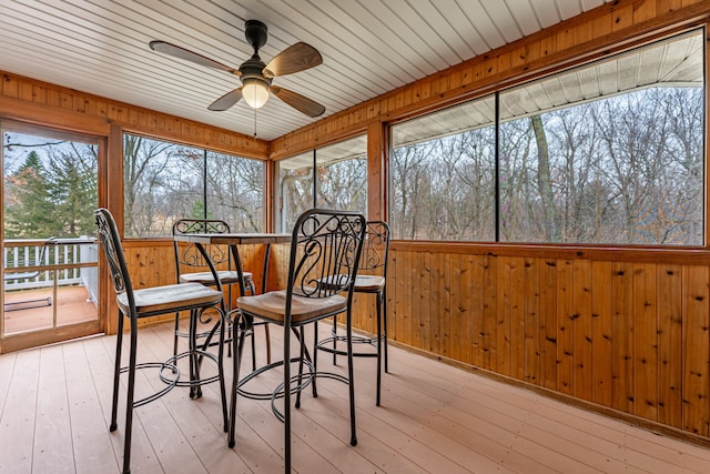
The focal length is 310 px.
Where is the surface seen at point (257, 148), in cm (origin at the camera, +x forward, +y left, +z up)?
(459, 143, 131)

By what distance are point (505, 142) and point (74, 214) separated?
13.3 feet

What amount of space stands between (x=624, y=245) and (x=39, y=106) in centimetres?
478

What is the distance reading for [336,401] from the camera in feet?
6.56

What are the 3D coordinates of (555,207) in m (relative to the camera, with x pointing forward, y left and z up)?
(2.15, -1.38, 0.21)

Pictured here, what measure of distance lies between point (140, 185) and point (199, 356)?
241 cm

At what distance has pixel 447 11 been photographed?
1.96 m

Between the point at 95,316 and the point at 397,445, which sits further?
the point at 95,316

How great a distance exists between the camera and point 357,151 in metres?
3.55

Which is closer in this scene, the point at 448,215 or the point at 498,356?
the point at 498,356

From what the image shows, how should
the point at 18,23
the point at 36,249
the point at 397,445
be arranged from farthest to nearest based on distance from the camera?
the point at 36,249, the point at 18,23, the point at 397,445

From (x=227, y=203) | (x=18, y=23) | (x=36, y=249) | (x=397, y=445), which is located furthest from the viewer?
(x=227, y=203)

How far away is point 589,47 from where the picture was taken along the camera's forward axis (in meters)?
1.95

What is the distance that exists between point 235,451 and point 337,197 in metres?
2.76

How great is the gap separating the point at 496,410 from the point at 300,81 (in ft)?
9.91

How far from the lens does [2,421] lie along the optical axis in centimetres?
175

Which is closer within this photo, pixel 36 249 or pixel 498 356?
pixel 498 356

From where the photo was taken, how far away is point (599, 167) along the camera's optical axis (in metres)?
1.99

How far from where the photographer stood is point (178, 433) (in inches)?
65.3

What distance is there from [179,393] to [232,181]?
298cm

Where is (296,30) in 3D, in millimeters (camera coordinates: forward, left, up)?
(2146, 402, 1424)

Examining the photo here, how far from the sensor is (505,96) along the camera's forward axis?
94.3 inches

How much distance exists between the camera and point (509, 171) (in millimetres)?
2352
